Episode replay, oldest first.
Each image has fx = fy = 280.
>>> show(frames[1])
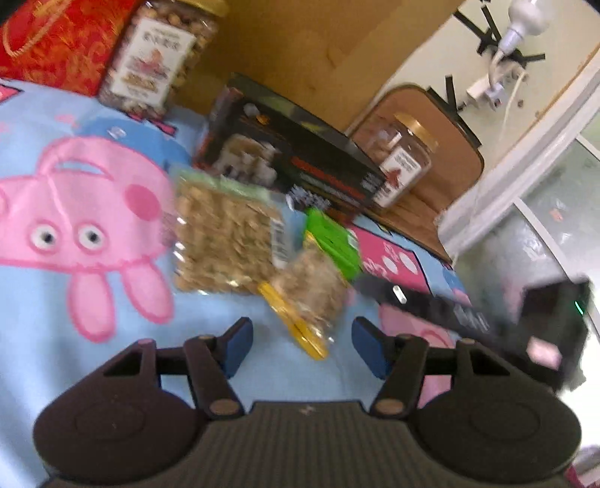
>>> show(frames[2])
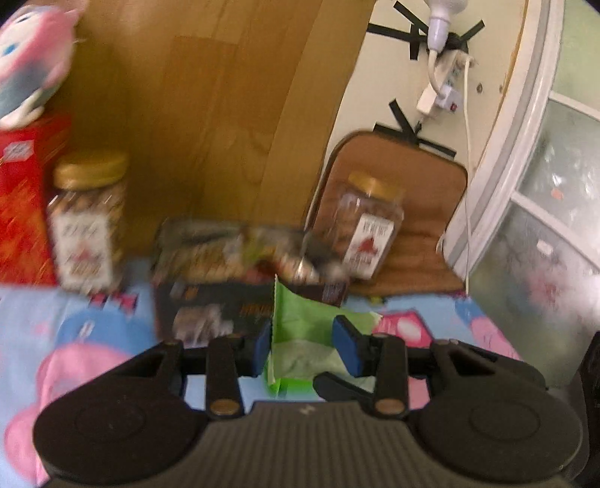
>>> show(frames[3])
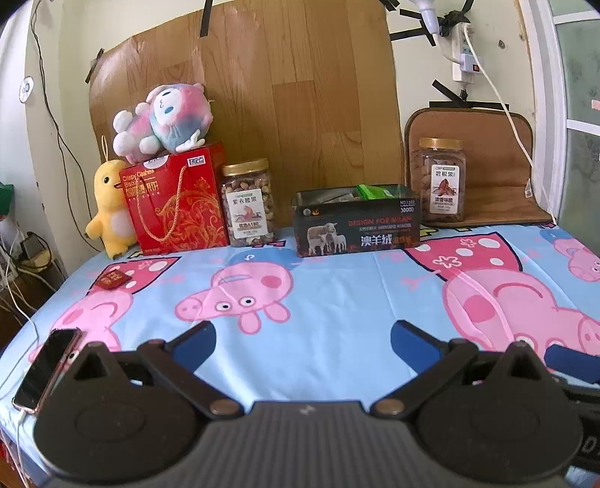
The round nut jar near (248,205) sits 468 mm from the camera.
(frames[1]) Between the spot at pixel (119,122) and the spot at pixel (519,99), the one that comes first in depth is the spot at pixel (119,122).
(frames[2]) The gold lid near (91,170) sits 197 mm from the camera.
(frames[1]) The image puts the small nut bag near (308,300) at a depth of 177 mm.
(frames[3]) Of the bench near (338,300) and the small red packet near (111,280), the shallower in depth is the bench.
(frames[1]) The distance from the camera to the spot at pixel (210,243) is 163 mm.
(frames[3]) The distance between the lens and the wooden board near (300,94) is 498 mm.
